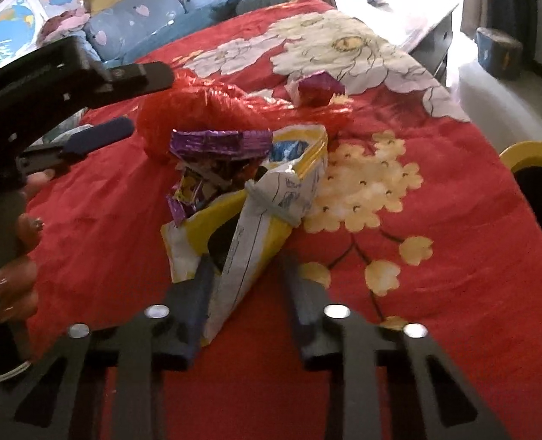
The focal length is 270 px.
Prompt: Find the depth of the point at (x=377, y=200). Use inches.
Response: Approx. 5.2 inches.

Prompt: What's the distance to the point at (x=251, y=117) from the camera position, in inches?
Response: Approx. 5.7 inches.

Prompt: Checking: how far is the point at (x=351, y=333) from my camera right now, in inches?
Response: Approx. 2.8 inches.

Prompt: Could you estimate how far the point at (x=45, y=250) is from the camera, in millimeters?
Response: Approx. 183 millimeters.

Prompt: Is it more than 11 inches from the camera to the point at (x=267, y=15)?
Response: Yes.

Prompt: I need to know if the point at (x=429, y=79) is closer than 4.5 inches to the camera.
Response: No.

